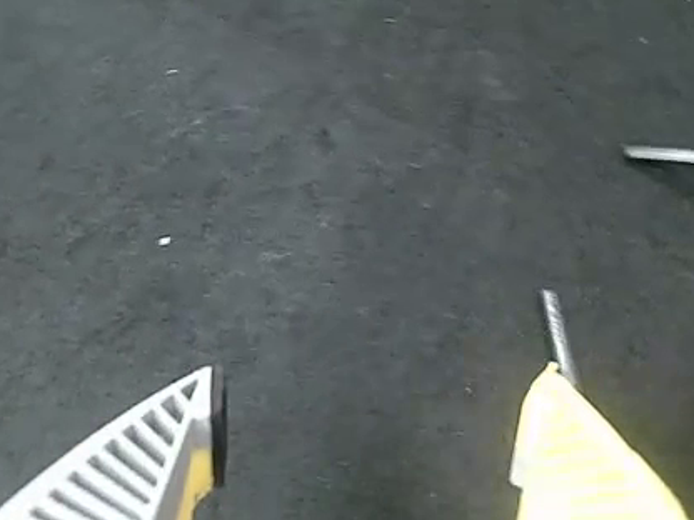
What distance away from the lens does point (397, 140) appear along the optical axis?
0.672ft

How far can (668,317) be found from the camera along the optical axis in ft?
0.645

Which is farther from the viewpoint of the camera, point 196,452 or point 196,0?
point 196,0

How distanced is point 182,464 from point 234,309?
79mm

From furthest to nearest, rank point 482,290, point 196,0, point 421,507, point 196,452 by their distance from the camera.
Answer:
point 196,0 > point 482,290 > point 421,507 > point 196,452

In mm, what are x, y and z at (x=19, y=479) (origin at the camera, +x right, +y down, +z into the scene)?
(-73, 49, 162)

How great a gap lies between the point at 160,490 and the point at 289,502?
7.8 cm

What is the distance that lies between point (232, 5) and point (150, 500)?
15.8 cm

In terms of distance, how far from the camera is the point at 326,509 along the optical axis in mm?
169

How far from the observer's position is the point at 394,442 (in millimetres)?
176

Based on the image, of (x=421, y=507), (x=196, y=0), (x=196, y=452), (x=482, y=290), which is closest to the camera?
(x=196, y=452)

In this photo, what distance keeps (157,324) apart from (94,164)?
47 millimetres

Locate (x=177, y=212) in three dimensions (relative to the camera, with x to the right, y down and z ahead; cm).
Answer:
(-4.3, -1.2, 18.9)

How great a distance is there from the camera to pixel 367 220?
19.5cm

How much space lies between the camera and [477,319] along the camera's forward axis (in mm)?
190

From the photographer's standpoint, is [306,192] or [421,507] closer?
[421,507]

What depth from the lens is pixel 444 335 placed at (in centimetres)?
18.7

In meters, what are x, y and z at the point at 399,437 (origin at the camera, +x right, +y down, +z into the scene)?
(0.012, 0.041, 0.177)

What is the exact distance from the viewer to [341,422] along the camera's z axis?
0.176 meters

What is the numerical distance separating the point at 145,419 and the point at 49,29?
0.138 metres

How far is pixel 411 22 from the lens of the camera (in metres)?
0.219

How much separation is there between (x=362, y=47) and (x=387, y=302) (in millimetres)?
74

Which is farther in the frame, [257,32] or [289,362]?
[257,32]
